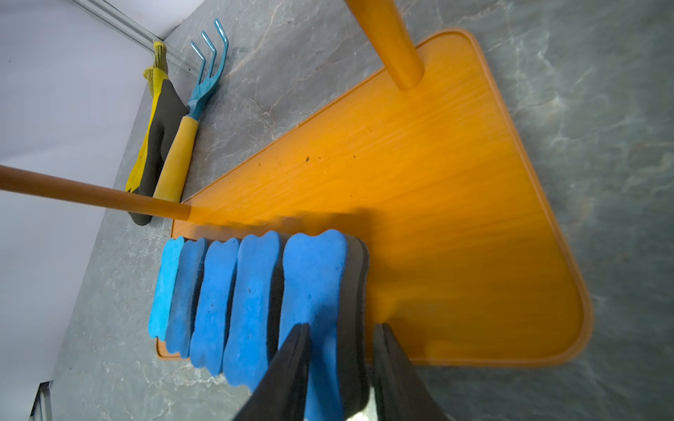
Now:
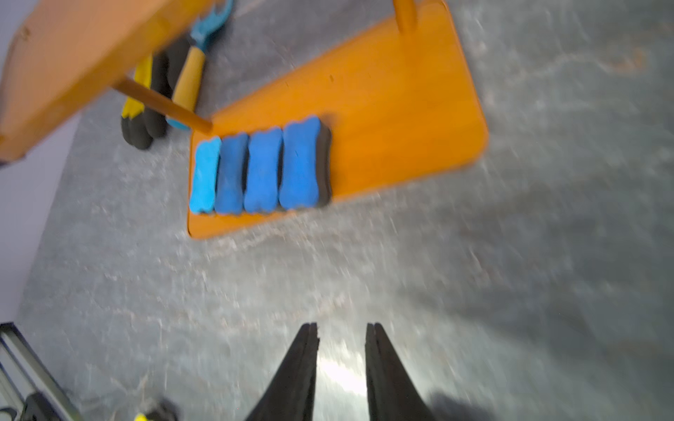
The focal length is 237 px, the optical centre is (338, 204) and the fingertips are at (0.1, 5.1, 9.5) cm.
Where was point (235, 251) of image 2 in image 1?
[199, 383]
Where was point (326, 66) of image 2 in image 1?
[303, 140]
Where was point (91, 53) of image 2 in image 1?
out of view
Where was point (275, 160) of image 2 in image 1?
[226, 294]
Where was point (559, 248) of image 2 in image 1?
out of view
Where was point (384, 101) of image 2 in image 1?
[378, 202]
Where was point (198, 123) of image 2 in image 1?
[174, 212]
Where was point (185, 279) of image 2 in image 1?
[154, 403]
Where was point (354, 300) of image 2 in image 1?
out of view
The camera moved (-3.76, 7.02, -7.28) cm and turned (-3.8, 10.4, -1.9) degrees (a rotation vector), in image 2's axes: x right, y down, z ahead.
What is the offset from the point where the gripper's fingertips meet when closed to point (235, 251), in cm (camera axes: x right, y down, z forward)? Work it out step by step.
In image 1: (199, 383)
Lens distortion: small
Corrected for the turn = (199, 383) rotated by (3.8, -10.4, 1.9) degrees = (136, 376)
Disparity in y = 376 - 251 = 125 px
Pixels from centre = 376 - 204 = 172 px
Depth = (focal length * move down - pixels from centre * move ahead) / disparity = (237 * 7.02 - 172 * (-7.28)) / 125 = (1663.74 - (-1252.16)) / 125 = 2915.9 / 125 = 23.3 cm
Right of the camera ~ -10.2 cm
Down from the camera ~ 4.3 cm
Offset = (right, down, depth) - fingertips = (-10.2, 4.3, 23.3) - (0.1, 5.1, 9.5) = (-10.3, -0.8, 13.8) cm
Between the fingers? no
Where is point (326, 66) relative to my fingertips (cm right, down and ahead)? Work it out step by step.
In image 1: (303, 140)
Lens distortion: small
Corrected for the turn = (303, 140) rotated by (3.8, -10.4, 1.9) degrees = (259, 118)
Disparity in x = 259 - 326 = -67 px
Pixels from centre = 259 - 338 = -79 px
Depth = (focal length * move right - pixels from centre * move ahead) / disparity = (237 * (-3.76) - (-79) * (-7.28)) / (-67) = (-891.12 - 575.12) / (-67) = -1466.24 / (-67) = 21.9 cm
Right of the camera ~ -1.1 cm
Down from the camera ~ -11.9 cm
Offset = (right, down, depth) - fingertips = (-1.1, -11.9, 21.9) - (0.1, 5.1, 9.5) = (-1.2, -17.0, 12.4) cm
Between the fingers? no
